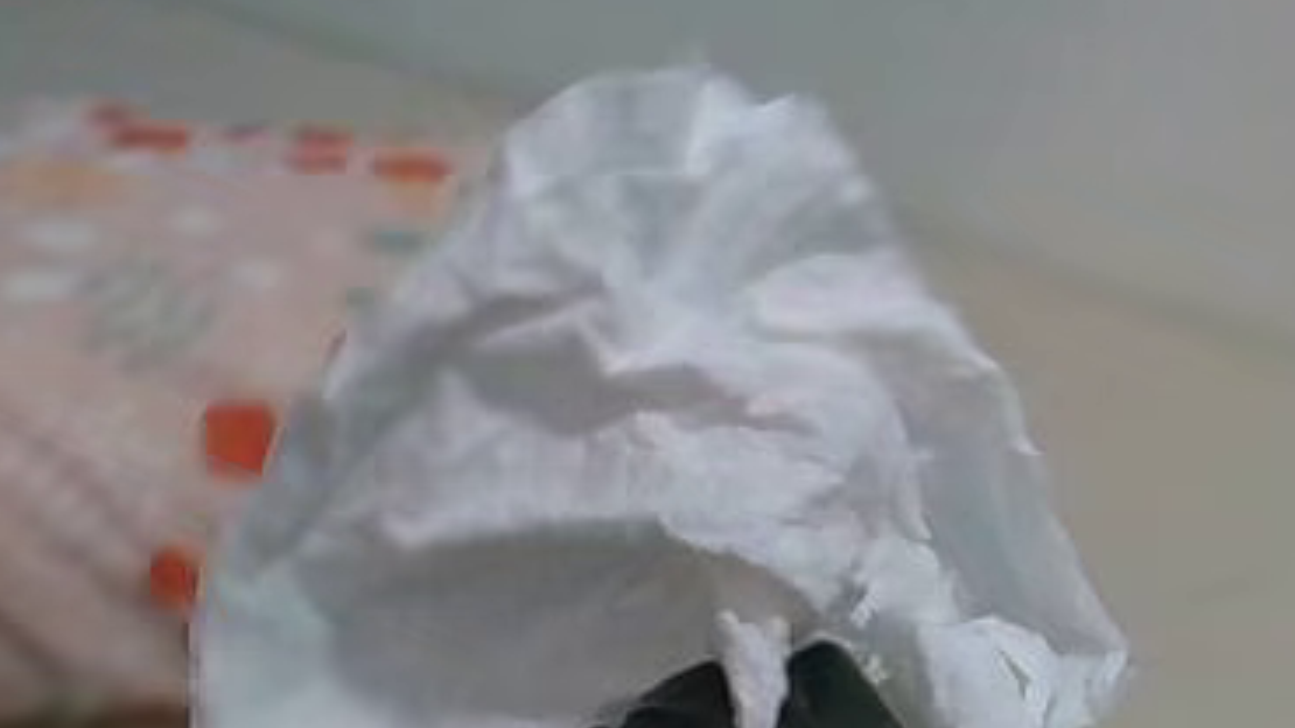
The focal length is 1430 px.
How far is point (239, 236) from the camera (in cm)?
56.7
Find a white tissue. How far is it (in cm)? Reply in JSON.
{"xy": [663, 425], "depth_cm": 11.5}
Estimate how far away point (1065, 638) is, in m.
0.124
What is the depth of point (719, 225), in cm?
12.6
